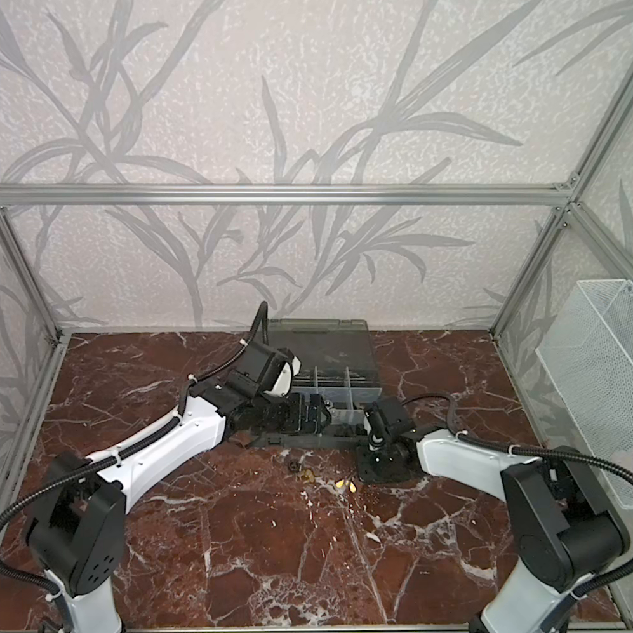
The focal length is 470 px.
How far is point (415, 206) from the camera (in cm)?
102.3
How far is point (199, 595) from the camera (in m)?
0.826
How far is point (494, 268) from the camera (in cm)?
114.5
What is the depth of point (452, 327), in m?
1.269
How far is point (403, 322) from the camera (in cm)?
128.6
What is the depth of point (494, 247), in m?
1.105
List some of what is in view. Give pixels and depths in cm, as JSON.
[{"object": "aluminium frame post", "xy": [527, 273], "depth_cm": 111.6}, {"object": "aluminium back crossbar", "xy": [550, 195], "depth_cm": 96.6}]
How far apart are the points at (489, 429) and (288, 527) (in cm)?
51.4
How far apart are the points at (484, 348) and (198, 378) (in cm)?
87.0
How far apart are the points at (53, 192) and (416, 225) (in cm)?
78.3
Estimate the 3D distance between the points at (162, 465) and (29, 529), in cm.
15.2
